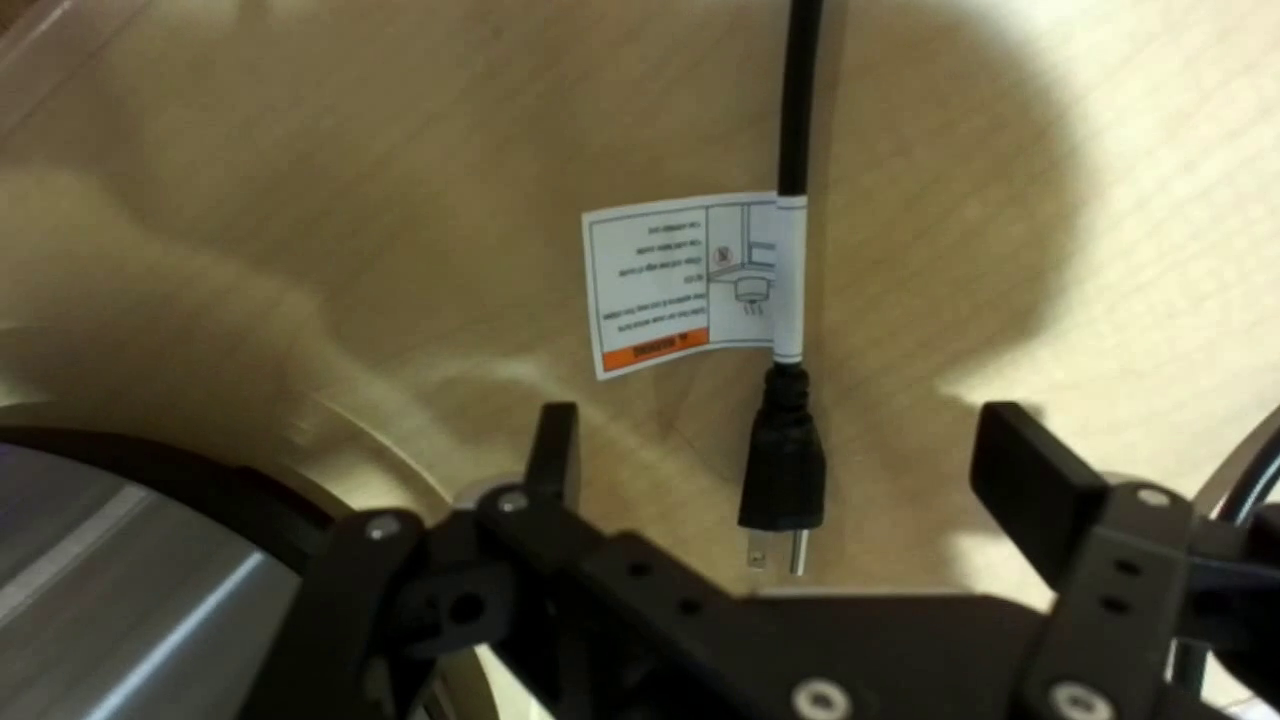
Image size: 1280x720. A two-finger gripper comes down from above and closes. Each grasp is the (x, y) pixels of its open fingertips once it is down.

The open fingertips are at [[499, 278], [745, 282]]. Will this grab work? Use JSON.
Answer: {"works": false, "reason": "slips"}

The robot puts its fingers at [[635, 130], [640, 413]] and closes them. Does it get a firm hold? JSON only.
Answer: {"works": true}

